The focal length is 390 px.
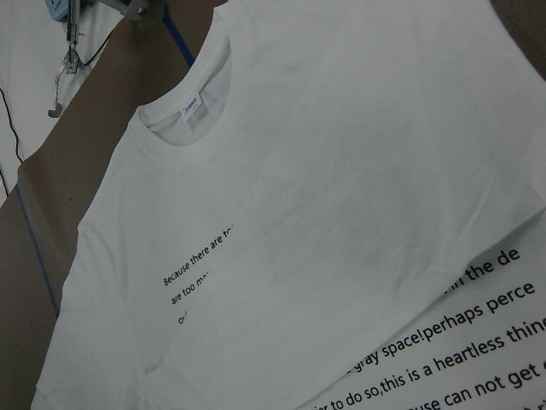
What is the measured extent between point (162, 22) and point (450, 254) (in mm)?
397

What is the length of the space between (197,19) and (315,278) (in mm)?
304

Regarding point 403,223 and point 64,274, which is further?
point 64,274

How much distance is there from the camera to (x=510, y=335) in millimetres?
261

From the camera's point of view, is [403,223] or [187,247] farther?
[187,247]

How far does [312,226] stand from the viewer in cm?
34.6

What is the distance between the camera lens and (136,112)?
1.573ft

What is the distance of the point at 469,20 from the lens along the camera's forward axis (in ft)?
0.907

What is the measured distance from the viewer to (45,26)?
2.647 ft

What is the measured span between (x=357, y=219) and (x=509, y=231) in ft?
0.353

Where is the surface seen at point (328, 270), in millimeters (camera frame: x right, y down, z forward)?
(46, 57, 336)

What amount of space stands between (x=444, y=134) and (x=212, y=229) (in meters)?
0.238

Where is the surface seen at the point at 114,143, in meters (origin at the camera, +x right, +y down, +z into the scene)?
(-0.204, -0.077, 0.506)

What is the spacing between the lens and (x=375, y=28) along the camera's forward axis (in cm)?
31.7

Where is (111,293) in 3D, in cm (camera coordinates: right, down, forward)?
(-20.7, 11.4, 50.1)

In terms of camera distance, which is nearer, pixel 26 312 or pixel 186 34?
pixel 186 34

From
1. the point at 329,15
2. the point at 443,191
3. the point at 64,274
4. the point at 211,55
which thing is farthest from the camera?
the point at 64,274

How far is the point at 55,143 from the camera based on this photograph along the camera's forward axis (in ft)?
1.915

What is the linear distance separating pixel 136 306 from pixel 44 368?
242mm

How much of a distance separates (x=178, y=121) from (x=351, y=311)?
0.274 metres

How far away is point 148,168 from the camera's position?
46.8 cm

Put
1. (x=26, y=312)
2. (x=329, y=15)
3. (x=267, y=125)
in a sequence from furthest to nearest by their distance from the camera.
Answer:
(x=26, y=312) > (x=267, y=125) > (x=329, y=15)

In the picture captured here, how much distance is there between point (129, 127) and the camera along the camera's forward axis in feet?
1.601
